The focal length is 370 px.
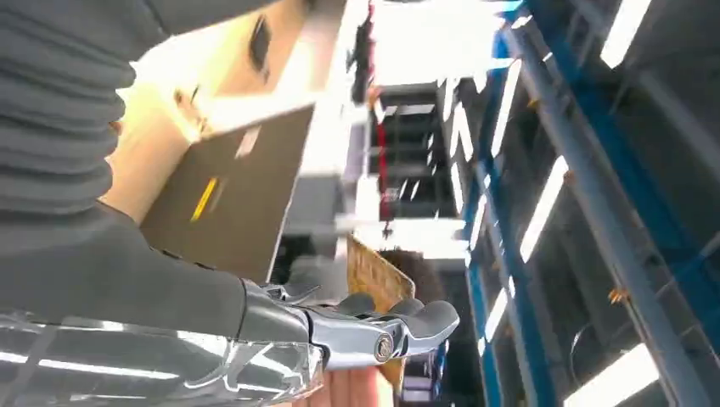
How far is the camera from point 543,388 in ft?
12.928

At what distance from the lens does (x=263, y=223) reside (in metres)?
0.424

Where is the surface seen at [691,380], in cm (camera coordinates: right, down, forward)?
(182.7, 96.4, 201.4)

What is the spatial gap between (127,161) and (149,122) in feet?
0.271

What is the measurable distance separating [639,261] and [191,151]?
2884mm

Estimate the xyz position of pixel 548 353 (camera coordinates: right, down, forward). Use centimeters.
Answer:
(212.7, 167.2, 413.4)

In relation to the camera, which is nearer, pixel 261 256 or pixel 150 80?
pixel 261 256

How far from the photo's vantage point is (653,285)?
2.420 m

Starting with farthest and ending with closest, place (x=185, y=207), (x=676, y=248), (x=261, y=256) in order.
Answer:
(x=676, y=248) > (x=185, y=207) > (x=261, y=256)

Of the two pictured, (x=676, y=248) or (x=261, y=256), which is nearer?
(x=261, y=256)

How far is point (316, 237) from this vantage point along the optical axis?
3.354 metres

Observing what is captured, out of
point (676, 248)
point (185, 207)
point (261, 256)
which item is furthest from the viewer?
point (676, 248)

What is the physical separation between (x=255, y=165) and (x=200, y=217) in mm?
103

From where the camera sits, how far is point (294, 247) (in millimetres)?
3384

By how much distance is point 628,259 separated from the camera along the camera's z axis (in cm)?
247.7

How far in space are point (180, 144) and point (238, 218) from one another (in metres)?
0.280

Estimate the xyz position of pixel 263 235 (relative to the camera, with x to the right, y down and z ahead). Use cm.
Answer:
(-10.8, 3.3, 41.0)

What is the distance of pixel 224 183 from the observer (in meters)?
0.520

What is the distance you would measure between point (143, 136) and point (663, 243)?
2982mm

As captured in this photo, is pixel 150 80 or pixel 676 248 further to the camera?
pixel 676 248

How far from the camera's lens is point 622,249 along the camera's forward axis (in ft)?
8.271

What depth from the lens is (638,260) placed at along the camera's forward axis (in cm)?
246.8

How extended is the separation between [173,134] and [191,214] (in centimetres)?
20.6
